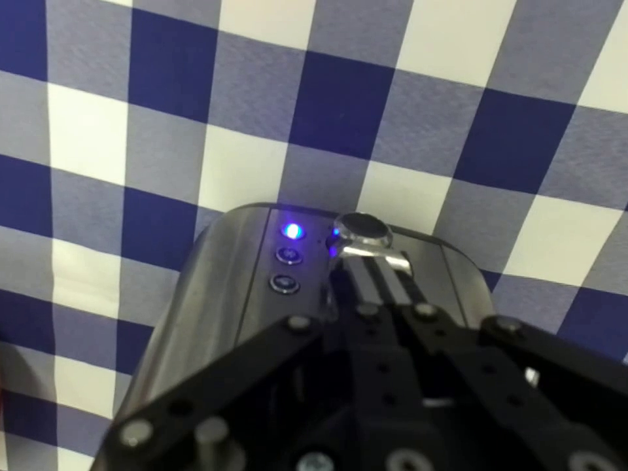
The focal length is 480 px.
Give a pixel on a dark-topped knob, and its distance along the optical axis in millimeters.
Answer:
(363, 225), 197 millimeters

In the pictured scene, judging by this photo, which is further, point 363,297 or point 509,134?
point 509,134

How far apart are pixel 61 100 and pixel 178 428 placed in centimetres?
20.5

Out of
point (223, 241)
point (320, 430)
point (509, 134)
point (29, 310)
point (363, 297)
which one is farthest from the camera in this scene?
point (29, 310)

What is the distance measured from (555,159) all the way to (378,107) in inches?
3.35

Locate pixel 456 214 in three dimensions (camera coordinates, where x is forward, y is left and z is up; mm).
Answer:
(245, -70, 11)

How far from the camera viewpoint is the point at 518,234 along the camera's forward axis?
0.811 ft

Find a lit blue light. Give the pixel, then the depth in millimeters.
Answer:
(292, 231), 207 millimeters

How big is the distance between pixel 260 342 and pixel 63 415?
28.6 cm

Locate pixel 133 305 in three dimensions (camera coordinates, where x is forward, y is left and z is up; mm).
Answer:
(280, 108, -42)

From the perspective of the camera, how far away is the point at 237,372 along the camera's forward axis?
0.333 feet

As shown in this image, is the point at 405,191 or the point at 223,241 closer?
the point at 223,241

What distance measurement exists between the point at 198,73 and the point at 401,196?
115 millimetres

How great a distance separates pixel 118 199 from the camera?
0.252 meters

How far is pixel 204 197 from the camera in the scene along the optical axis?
249 mm

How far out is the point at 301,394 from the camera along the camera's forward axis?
12.4cm

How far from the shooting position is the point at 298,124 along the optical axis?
0.230 meters

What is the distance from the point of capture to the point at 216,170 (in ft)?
0.794

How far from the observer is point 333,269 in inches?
6.72
